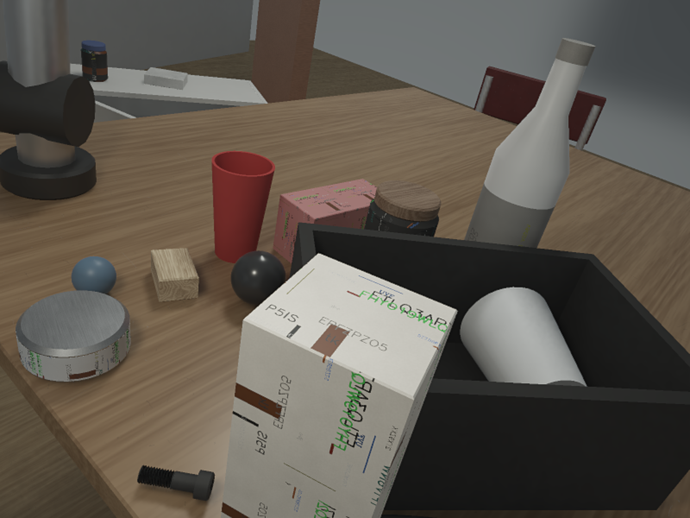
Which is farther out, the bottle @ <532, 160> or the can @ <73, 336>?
The bottle sits farther back.

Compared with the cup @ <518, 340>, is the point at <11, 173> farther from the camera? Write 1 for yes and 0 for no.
1

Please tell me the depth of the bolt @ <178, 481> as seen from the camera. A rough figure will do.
The depth is 358mm.

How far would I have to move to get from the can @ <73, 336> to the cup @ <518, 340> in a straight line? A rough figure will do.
368mm or so.

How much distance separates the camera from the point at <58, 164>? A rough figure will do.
Its depth is about 658mm.

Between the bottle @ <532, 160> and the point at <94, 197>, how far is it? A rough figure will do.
Looks like 532mm.

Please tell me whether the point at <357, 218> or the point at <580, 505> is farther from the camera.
The point at <357, 218> is the more distant one.

